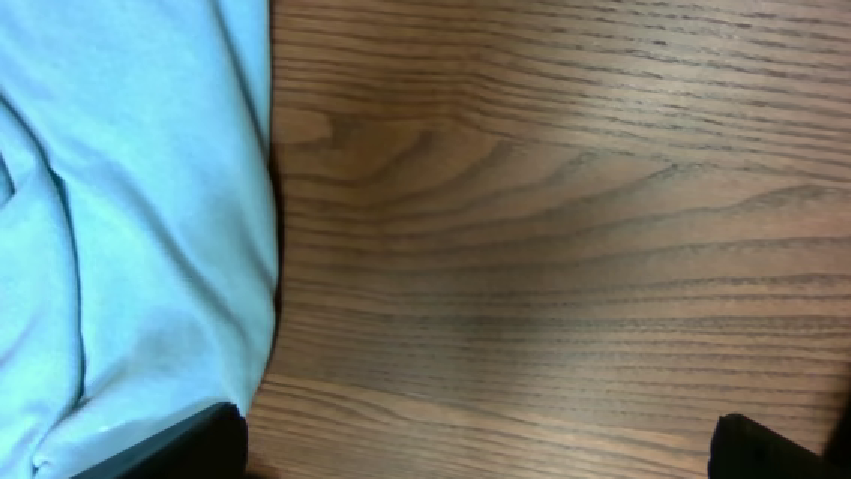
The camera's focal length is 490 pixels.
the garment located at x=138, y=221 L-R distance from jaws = Left by 13.8 centimetres
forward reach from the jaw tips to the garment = 11.1 centimetres
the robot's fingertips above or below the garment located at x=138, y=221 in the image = Below
